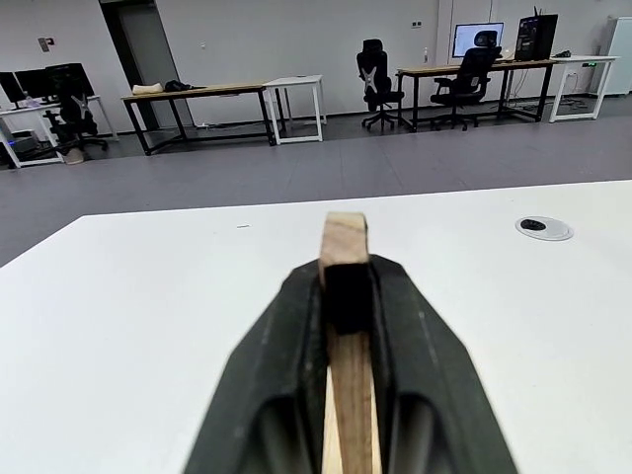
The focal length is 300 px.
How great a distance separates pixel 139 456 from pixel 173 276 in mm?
211

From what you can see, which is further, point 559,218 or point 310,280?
point 559,218

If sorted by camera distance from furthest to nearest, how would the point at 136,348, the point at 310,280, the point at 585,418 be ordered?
the point at 136,348 → the point at 585,418 → the point at 310,280

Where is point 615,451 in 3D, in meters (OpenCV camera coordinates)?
(0.165, 0.117, 0.169)

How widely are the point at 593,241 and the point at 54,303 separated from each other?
2.060 ft

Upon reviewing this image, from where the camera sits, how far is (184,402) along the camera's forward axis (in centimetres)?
22.1

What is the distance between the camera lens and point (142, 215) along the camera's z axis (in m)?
0.53

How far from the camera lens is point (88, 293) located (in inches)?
13.52

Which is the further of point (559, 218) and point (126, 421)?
point (559, 218)

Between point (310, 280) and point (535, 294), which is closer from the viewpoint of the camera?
point (310, 280)

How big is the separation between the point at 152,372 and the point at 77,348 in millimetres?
94

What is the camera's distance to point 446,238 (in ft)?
1.27

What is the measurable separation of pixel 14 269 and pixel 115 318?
0.780 ft

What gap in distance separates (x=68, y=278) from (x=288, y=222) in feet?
0.94

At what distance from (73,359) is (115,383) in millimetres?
60

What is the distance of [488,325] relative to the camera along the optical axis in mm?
259

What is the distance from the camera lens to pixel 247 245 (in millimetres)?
410

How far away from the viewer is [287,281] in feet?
0.25

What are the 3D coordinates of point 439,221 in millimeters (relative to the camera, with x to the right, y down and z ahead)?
(151, -45, 426)

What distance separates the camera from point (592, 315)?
10.25 inches

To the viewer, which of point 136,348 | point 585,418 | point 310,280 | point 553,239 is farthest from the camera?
point 553,239

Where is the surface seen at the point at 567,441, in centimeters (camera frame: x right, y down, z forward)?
(13.9, 11.3, 17.6)

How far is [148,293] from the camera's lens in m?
0.34
